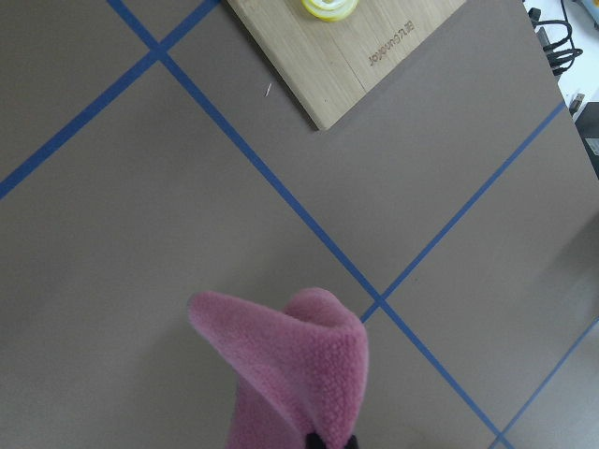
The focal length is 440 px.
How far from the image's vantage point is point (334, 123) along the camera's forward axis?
1.602 ft

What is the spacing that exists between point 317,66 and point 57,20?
0.24 meters

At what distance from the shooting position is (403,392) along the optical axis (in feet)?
2.06

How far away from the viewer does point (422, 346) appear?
623mm

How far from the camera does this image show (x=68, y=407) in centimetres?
44.0

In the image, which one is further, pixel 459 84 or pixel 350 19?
pixel 459 84

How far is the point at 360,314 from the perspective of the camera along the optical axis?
0.56 meters

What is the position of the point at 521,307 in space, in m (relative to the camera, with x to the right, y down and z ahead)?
(0.352, 0.127, 0.690)

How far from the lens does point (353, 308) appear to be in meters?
0.56

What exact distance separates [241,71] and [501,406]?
2.198 feet

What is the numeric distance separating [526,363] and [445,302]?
0.777 ft

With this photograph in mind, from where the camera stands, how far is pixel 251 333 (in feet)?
0.56

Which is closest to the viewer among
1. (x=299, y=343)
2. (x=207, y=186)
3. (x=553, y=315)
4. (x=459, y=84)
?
(x=299, y=343)

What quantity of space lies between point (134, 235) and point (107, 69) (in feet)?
0.51

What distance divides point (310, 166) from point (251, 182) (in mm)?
71

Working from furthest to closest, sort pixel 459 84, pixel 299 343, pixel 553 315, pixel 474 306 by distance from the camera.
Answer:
pixel 553 315, pixel 474 306, pixel 459 84, pixel 299 343

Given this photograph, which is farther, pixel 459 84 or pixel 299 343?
pixel 459 84

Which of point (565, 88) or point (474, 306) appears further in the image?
point (565, 88)

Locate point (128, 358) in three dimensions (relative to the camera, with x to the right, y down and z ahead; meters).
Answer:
(-0.179, 0.138, 0.454)

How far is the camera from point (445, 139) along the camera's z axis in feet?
1.82

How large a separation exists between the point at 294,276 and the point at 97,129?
0.846 ft

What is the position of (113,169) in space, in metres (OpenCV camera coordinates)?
(-0.175, -0.054, 0.408)

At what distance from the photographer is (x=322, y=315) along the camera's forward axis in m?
0.17
